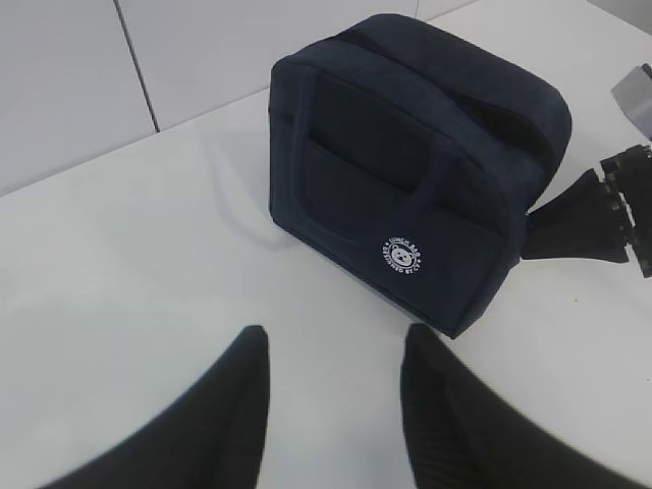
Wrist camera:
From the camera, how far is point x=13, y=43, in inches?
Maybe 17.3 in.
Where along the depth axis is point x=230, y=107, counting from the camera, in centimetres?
62.5 cm, roughly.
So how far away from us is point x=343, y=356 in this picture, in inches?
Looks like 16.9 in.
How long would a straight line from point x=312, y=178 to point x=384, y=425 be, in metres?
About 0.205 m apart.
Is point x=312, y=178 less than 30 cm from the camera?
Nope.
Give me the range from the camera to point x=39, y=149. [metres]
It's roughly 0.522 m from the lens.
